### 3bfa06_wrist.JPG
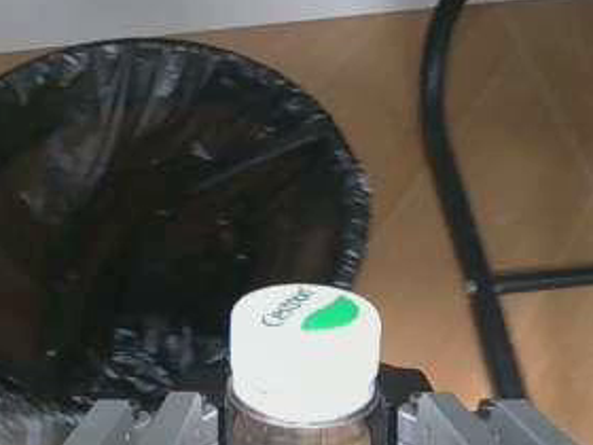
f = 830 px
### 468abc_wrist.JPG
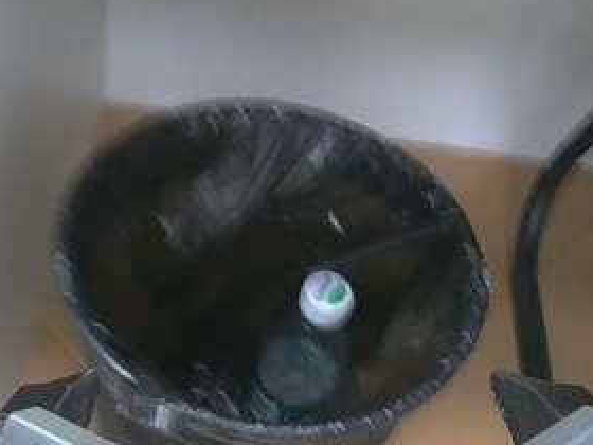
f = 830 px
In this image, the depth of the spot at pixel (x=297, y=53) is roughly 0.873 meters.
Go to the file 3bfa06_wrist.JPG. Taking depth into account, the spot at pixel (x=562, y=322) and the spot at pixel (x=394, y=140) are 0.255 meters apart.
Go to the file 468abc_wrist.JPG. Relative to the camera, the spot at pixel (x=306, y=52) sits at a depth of 0.870 meters.
